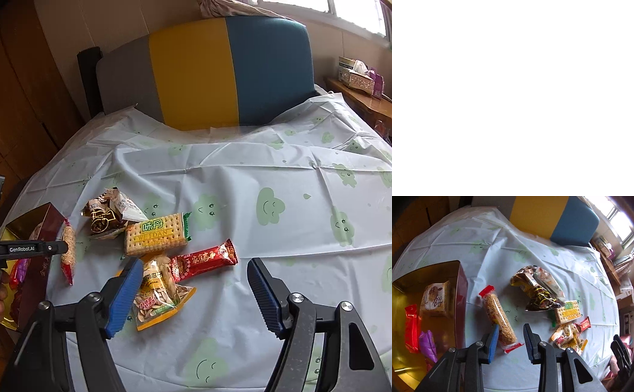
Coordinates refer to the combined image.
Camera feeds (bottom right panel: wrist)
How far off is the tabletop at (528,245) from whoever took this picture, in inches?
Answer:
Approx. 9.6 inches
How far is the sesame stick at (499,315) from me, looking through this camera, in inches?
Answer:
Approx. 5.5 inches
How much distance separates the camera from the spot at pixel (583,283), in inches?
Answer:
Approx. 9.9 inches
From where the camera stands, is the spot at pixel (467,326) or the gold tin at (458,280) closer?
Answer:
The gold tin at (458,280)
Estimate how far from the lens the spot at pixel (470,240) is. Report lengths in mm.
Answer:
Approx. 214 millimetres
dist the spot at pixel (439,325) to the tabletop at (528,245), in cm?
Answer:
Approx. 30.7 centimetres
